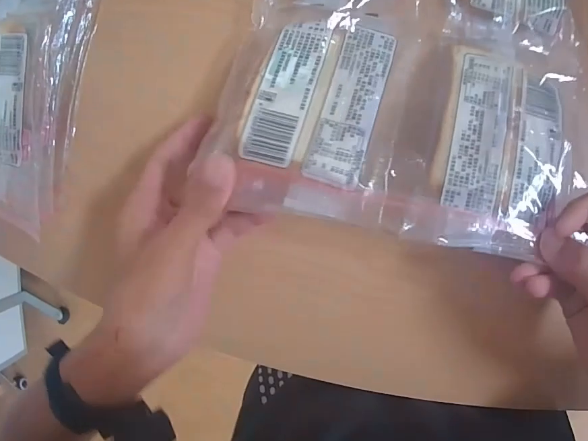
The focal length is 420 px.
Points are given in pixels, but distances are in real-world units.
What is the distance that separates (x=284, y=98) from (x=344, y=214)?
7.9 centimetres

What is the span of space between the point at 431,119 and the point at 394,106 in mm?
25

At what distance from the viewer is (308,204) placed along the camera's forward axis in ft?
0.785

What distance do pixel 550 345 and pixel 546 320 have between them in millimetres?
25

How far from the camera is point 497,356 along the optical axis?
289 mm

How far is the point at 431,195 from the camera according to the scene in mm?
233

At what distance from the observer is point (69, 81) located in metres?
0.283

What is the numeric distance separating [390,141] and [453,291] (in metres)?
0.125

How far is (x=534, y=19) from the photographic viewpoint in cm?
22.8

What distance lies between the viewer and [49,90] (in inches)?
10.55

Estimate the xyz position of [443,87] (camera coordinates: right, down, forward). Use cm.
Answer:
(9.6, -8.4, 24.3)

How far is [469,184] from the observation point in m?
0.228

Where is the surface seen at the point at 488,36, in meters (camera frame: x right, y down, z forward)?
(0.133, -0.124, 0.241)

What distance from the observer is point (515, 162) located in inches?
8.80

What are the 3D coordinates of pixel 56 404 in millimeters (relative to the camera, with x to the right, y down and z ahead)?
(-170, 136, 240)

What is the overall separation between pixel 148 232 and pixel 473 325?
239mm

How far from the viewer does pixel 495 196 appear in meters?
0.224
